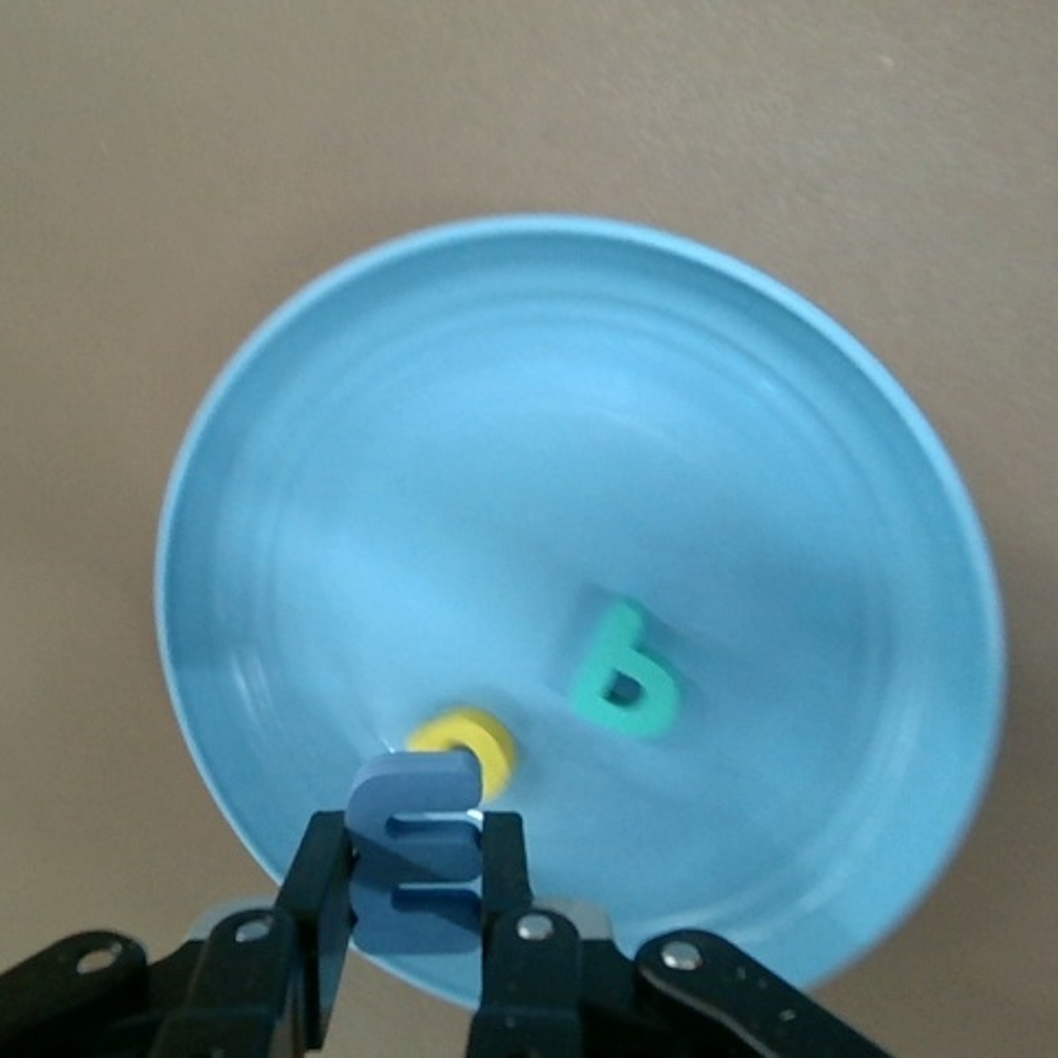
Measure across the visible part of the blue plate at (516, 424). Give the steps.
Real size: about 19.2 cm
Edge pixels: (167, 492), (1001, 664)
Size in the image = sqrt((1001 - 167)^2 + (664 - 492)^2) = 852 px
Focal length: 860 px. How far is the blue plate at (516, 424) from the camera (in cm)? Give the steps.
Distance = focal length * real size / size in the image = 860 * 19.2 / 852 = 19.4 cm
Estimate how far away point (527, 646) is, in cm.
22.1
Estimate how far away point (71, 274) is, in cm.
23.7
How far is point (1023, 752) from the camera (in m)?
0.196
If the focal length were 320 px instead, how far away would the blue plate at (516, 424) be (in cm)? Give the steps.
Distance = focal length * real size / size in the image = 320 * 19.2 / 852 = 7.2 cm
